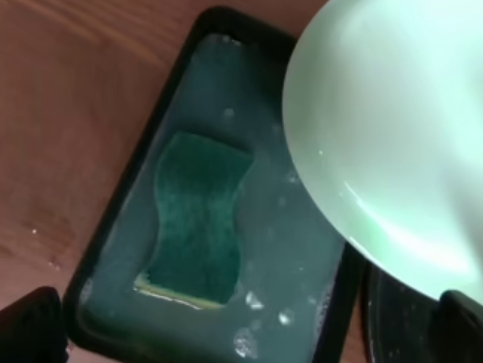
Question: Please say distance from gripper finger tip until the green sponge at 190,272. I need it in mm. No need to be exact.
Answer: The separation between the fingertips and the green sponge at 190,272 measures 257 mm.

